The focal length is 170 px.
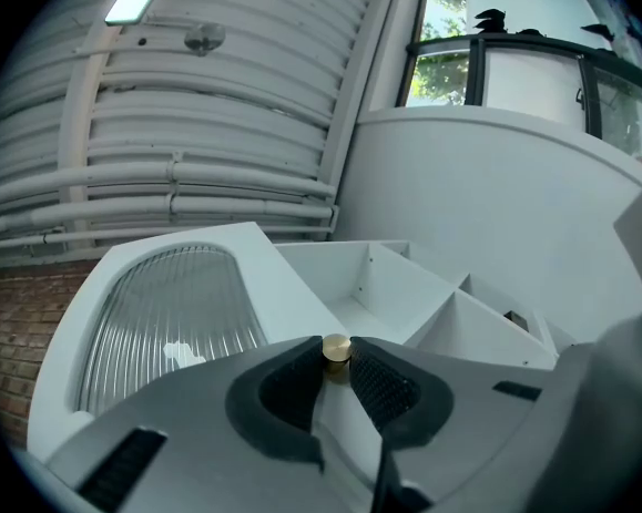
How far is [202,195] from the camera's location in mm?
757

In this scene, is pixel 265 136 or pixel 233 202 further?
pixel 265 136

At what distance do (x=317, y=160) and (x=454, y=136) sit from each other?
107.8 centimetres

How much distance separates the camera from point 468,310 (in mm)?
326

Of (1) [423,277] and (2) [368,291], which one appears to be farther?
(2) [368,291]

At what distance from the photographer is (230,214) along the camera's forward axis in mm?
846

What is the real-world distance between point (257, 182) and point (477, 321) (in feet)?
3.450

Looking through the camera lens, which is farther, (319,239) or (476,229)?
(319,239)

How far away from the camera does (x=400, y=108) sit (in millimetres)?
821

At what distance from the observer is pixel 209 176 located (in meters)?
0.686

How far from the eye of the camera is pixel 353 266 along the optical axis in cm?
58.0

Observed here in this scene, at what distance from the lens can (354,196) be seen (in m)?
1.251

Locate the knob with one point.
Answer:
(337,350)

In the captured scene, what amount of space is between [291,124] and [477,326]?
5.197ft

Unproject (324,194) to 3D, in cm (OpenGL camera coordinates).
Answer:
(1.9, 42.5, -110.4)

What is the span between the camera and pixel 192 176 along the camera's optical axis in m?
0.646

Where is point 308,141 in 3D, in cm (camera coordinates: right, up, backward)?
(-11.5, 96.7, -124.2)

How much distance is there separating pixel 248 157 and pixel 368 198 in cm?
91.6
